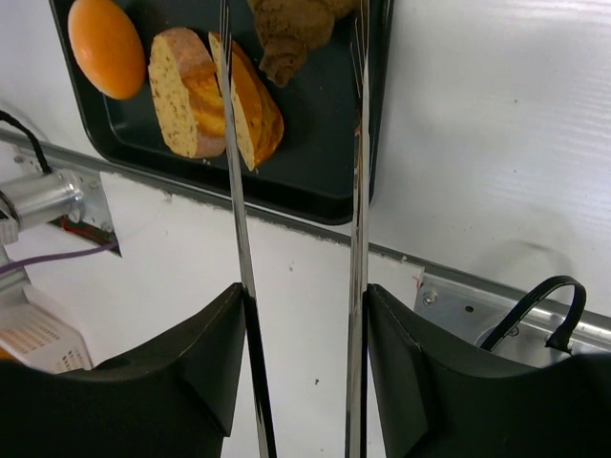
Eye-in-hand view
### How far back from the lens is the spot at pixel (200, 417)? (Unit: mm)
83 mm

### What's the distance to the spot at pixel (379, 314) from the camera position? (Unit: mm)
116 mm

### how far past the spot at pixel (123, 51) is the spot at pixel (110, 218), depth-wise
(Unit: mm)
170 mm

